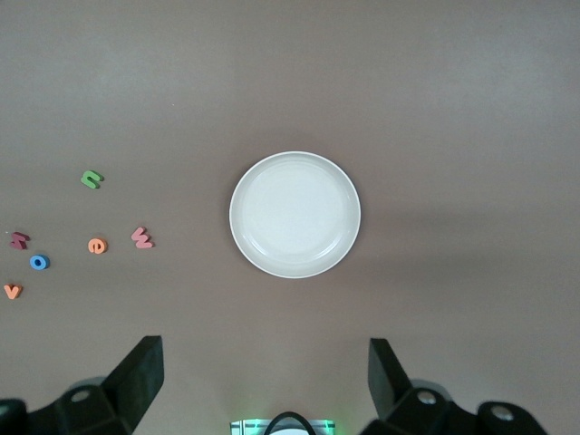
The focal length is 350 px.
Check whether the width of the beige plate located at <294, 215> is under 10 cm.
A. Yes B. No
B
